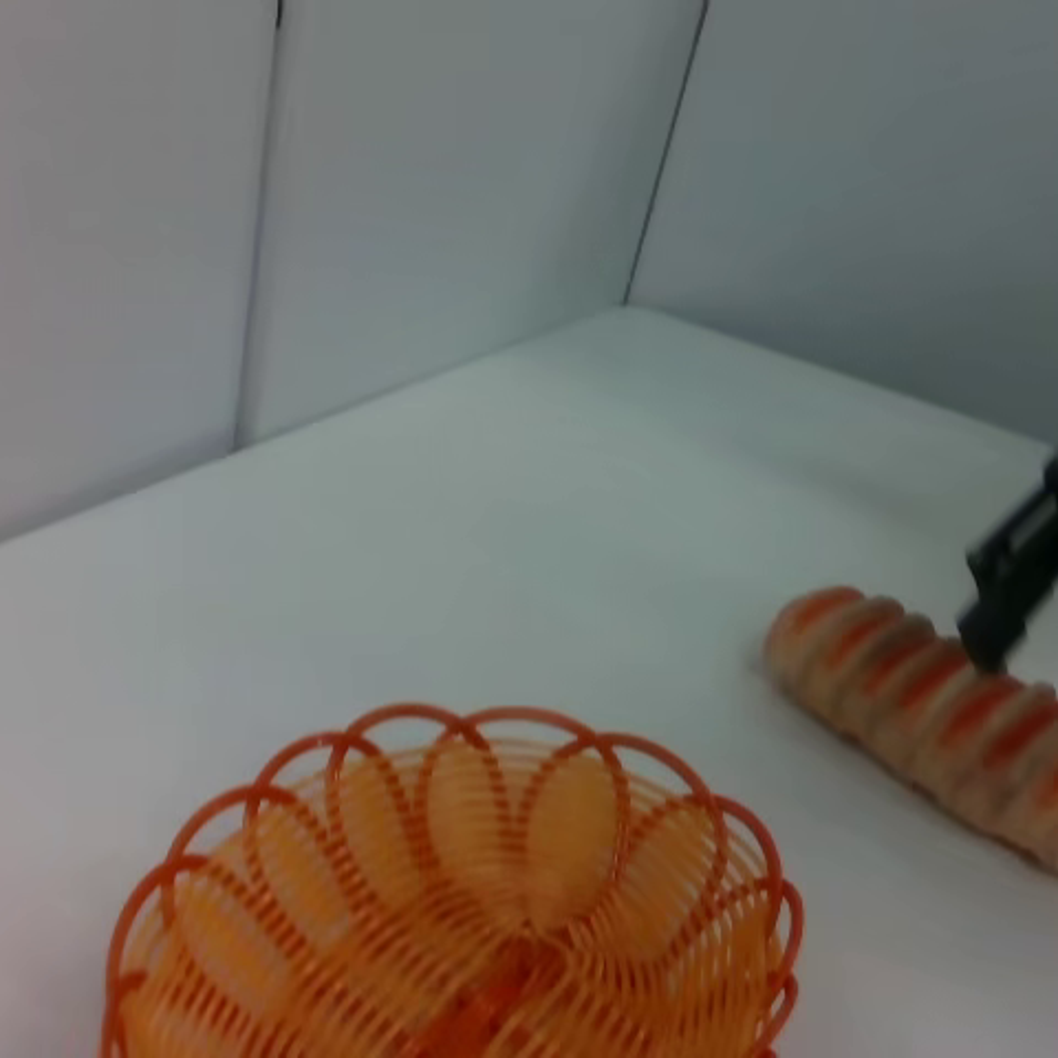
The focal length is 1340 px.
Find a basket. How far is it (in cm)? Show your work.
Location: (459, 902)
Edges: (142, 881), (790, 881)
Size in pixels = 790 - 142 = 648 px
True size: about 15.2 cm
Distance = focal length * true size / size in pixels = 1340 * 15.2 / 648 = 31.4 cm
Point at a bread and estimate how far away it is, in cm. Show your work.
Location: (975, 726)
Edges: (930, 800), (1000, 672)
Size in pixels = sqrt((1000 - 930)^2 + (800 - 672)^2) = 146 px
True size: about 4.7 cm
Distance = focal length * true size / size in pixels = 1340 * 4.7 / 146 = 43.1 cm
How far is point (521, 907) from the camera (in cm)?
34.2
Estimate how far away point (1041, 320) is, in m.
0.792
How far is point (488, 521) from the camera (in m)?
0.562
